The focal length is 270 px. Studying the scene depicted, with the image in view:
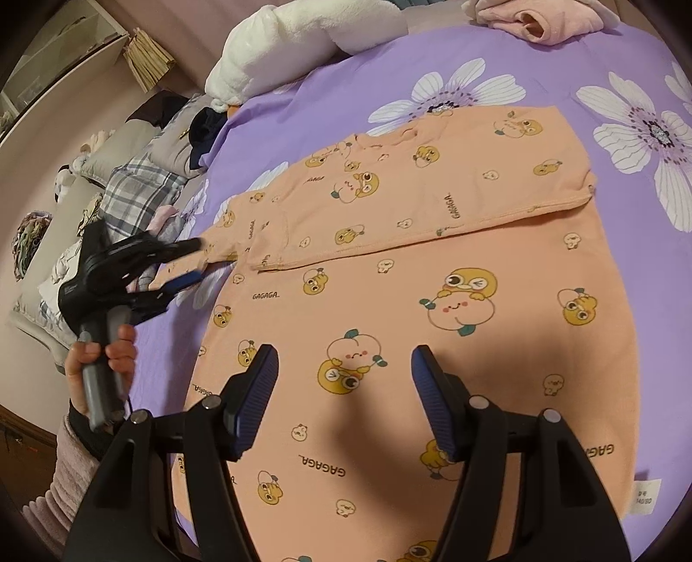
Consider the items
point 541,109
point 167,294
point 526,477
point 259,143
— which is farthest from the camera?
point 259,143

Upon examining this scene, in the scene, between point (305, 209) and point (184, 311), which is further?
point (184, 311)

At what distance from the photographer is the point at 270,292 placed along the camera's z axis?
23.4cm

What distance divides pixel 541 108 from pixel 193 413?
351 mm

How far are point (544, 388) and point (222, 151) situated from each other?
2.141 ft

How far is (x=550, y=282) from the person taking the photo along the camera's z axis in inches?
4.66

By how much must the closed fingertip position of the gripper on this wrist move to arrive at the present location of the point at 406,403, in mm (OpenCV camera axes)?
(32, 30, 3)

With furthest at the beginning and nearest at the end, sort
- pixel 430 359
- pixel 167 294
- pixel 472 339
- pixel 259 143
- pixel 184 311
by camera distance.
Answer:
pixel 259 143, pixel 184 311, pixel 167 294, pixel 472 339, pixel 430 359

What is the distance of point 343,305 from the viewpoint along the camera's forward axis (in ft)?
0.615

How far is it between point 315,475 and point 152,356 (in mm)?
347

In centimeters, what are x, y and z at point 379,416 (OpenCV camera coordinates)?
(1.8, 7.6, 13.6)

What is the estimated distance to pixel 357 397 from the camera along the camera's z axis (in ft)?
0.487

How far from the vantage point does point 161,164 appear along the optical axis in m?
0.739

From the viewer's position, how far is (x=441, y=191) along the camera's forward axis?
18.7 cm

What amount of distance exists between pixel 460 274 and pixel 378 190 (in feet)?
0.371

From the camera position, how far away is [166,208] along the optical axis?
0.518 metres

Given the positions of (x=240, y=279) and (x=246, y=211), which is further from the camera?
(x=246, y=211)

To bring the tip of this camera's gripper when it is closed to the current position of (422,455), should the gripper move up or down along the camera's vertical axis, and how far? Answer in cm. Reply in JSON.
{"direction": "down", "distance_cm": 5.3}

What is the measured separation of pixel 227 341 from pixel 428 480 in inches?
8.12

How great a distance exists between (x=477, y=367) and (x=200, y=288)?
0.342 m

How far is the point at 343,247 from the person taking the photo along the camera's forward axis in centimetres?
21.1

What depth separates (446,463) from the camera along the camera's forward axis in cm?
10.4

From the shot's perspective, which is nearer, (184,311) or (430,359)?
(430,359)

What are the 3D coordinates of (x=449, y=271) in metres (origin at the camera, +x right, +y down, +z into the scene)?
(0.064, -0.007, 0.158)

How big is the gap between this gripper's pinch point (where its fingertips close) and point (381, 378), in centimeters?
3.3

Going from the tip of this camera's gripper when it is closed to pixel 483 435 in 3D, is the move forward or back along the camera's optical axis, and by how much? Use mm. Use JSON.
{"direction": "back", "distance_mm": 70}

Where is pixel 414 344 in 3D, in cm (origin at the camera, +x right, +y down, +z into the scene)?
(3.9, 3.6, 14.8)
